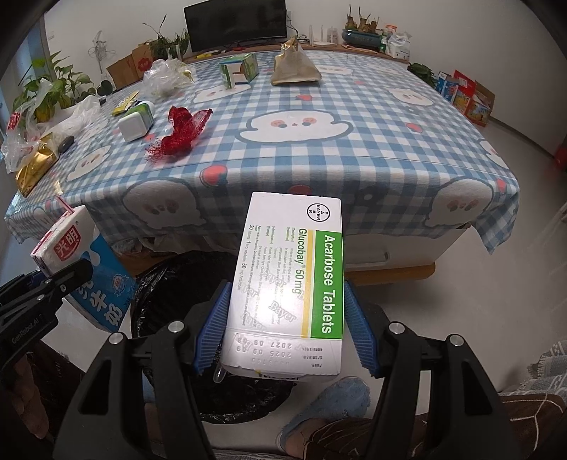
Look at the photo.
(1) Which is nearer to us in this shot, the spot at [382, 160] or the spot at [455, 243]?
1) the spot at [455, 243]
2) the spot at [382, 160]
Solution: 2) the spot at [382, 160]
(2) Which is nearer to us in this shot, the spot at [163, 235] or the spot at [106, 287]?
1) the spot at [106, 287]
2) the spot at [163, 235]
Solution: 1) the spot at [106, 287]
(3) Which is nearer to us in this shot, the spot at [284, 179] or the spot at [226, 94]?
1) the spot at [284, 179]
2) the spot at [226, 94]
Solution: 1) the spot at [284, 179]
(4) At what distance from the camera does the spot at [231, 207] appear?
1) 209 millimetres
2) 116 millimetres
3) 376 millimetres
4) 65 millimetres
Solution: 1) 209 millimetres
